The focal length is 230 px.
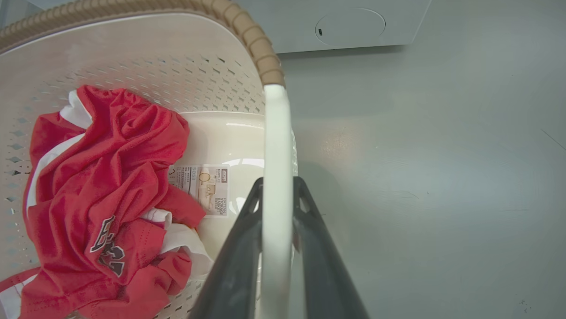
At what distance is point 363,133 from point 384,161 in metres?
0.041

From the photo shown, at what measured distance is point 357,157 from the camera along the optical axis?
276 mm

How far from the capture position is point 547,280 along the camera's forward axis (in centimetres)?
20.8

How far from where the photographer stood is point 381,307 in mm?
231

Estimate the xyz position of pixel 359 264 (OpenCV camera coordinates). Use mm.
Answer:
(85, 116, 246)

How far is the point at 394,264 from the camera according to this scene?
241 mm

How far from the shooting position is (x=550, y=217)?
0.221 m

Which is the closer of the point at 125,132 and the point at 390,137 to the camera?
the point at 125,132

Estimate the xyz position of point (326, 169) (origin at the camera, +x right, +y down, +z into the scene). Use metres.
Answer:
(0.053, 0.012, 0.280)

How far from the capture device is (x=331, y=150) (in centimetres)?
28.2

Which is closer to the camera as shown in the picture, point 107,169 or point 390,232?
point 107,169

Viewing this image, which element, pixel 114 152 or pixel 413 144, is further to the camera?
pixel 413 144

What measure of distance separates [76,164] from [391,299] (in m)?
0.319

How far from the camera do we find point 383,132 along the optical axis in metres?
0.275

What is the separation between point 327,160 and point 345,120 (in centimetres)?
5.4

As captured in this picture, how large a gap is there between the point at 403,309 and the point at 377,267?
5.0 centimetres

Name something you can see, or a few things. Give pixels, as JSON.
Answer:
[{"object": "small printed label", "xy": [204, 187]}]

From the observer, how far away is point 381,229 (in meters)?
0.252
